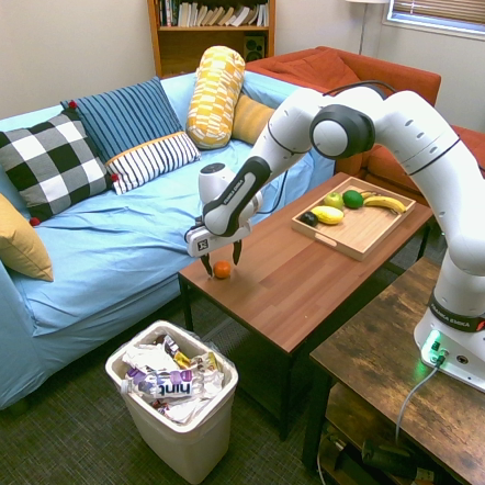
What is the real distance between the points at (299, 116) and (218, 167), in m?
0.32
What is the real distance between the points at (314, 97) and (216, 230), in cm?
39.5
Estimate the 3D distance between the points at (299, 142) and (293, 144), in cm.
1.3
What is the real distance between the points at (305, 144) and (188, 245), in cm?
47.6
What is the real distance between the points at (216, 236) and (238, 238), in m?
0.08
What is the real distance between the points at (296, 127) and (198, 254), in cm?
50.2
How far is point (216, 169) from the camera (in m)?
1.12
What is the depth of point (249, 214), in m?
1.10
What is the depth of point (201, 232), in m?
1.20
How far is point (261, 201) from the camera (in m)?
1.14
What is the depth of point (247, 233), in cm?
129.4
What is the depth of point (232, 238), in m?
1.27
